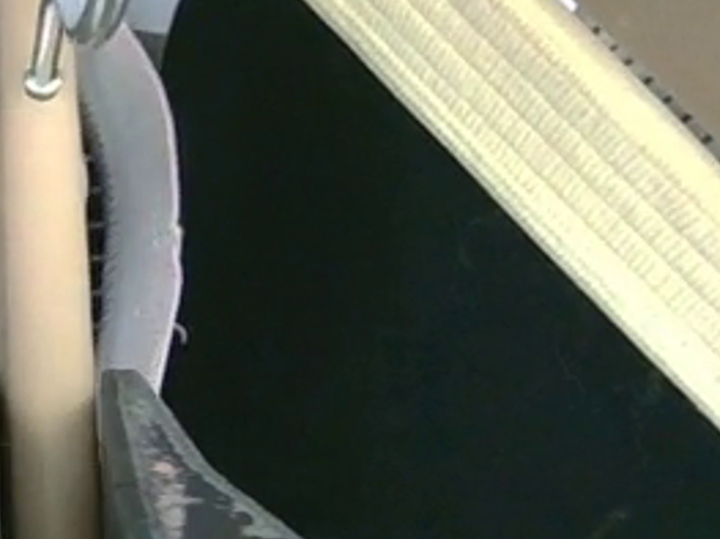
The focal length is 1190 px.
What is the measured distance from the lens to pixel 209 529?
94mm

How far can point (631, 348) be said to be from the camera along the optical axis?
0.810 feet

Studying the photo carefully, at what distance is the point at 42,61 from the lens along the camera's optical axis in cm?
12.3

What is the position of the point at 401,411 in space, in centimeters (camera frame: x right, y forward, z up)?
(0.8, 30.2, -3.5)

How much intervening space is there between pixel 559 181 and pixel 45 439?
136 mm

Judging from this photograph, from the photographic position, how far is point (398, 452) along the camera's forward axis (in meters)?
0.307

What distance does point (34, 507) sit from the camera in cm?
11.5

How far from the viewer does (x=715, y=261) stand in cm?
22.2

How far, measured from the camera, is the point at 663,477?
0.256 m

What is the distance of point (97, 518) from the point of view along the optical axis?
3.67 inches

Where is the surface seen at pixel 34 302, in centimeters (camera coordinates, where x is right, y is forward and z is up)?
(-3.4, 12.2, -0.4)

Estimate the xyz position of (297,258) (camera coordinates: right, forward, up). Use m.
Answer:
(-0.017, 0.305, 0.003)

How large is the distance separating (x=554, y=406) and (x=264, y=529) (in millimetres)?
175

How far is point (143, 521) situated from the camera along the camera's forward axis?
0.094m
